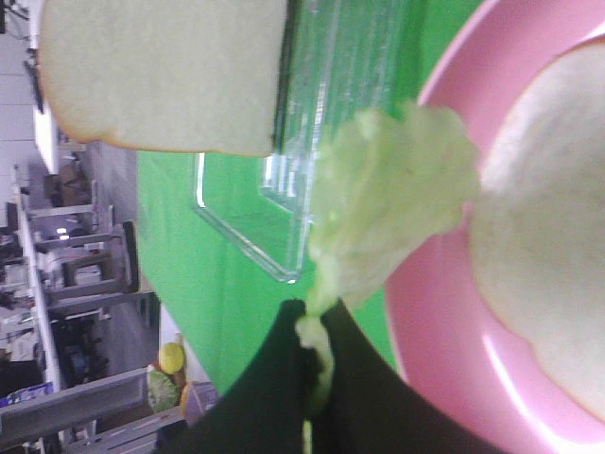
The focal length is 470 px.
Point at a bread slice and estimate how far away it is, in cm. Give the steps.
Pixel: (144, 75)
Edges: (41, 64), (277, 78)
Size in the image = sqrt((277 - 41)**2 + (78 - 64)**2) = 236 px
Real size ~ 12.7 cm
Depth = focal length * real size / size in the image = 470 * 12.7 / 236 = 25.3 cm
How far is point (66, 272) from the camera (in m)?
3.40
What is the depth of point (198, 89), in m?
0.27
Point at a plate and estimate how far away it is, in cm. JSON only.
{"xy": [477, 371], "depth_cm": 16.9}
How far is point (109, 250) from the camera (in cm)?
365.0
